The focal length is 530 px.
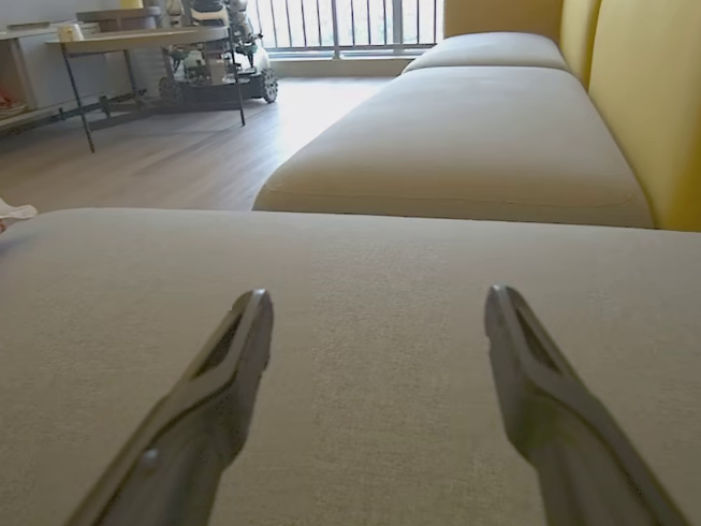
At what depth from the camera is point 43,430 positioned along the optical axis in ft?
1.000

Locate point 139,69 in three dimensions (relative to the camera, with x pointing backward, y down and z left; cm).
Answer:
(-291.0, -107.4, 117.0)

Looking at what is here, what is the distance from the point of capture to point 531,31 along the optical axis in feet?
8.039

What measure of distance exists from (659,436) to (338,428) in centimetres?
15.9

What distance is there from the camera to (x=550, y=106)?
3.369 ft

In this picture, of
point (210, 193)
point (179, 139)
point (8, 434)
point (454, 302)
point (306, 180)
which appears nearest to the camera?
point (8, 434)

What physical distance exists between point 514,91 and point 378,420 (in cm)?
105.0

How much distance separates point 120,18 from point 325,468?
298.1 centimetres

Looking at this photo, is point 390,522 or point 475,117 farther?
point 475,117

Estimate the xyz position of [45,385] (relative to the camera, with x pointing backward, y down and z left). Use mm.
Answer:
(-335, 74, 184)

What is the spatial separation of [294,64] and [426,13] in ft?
3.276

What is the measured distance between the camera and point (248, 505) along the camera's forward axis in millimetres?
255

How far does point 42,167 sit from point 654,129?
2.220m

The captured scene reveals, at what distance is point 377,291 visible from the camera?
393mm

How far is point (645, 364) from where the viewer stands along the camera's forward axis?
1.008 feet

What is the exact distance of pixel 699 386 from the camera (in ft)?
0.950

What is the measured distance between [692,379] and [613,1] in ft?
3.828

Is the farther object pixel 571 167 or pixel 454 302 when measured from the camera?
pixel 571 167

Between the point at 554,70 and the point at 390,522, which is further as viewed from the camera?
the point at 554,70

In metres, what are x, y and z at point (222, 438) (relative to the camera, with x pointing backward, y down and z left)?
(-0.083, 0.026, 0.019)

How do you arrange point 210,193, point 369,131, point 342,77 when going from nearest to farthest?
point 369,131
point 210,193
point 342,77

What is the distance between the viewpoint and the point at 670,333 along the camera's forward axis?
330mm

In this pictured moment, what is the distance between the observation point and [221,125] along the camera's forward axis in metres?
2.619
